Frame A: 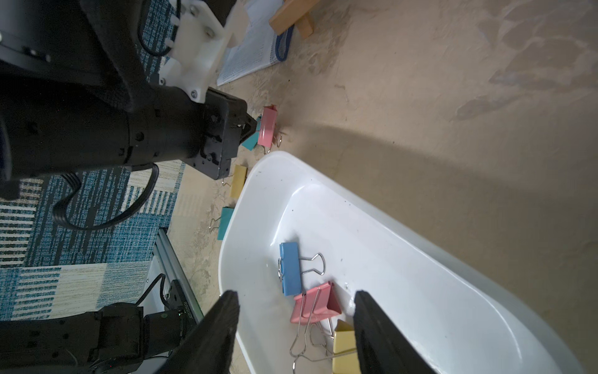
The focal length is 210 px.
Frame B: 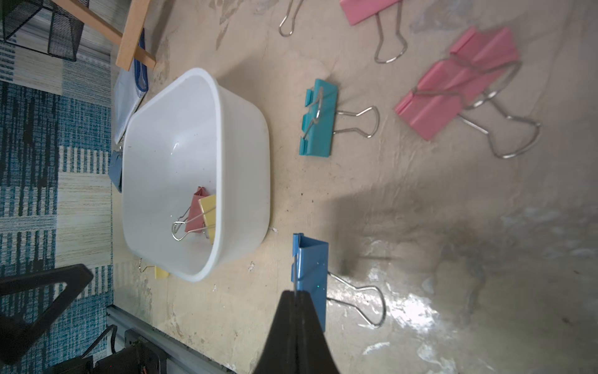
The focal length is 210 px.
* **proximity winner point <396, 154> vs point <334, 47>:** point <396, 154>
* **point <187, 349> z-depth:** 0.309 m
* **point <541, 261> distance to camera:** 0.097 m
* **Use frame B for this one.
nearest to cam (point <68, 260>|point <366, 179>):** point <366, 179>
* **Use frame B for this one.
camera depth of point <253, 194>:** 0.176 m
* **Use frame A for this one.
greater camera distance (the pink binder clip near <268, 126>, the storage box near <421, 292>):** the pink binder clip
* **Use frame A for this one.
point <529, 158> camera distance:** 0.130 m
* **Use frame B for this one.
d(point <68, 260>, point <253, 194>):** 0.715 m
